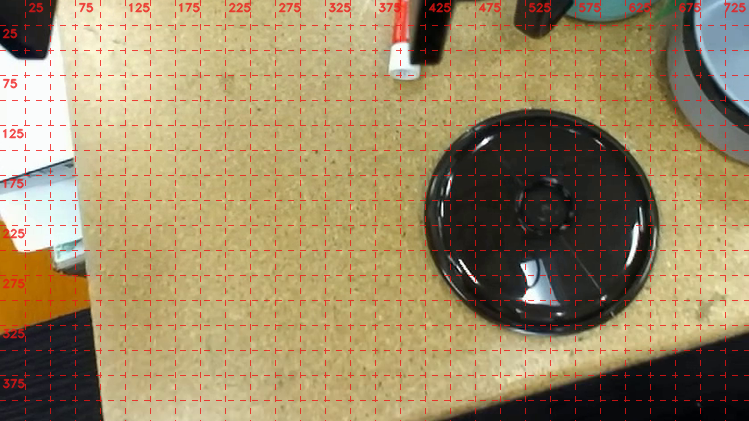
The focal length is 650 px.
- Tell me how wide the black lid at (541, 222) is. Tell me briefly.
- The black lid at (541, 222): about 12.0cm.
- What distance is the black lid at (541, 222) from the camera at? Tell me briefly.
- It's about 34.0cm away.
